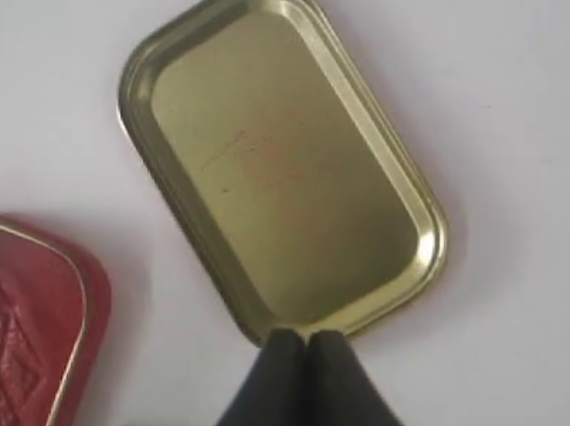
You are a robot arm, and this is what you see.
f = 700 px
required jaw opening for the tin lid:
90 millimeters
approx. length of the tin lid:
142 millimeters
viewer distance to the tin lid:
272 millimeters
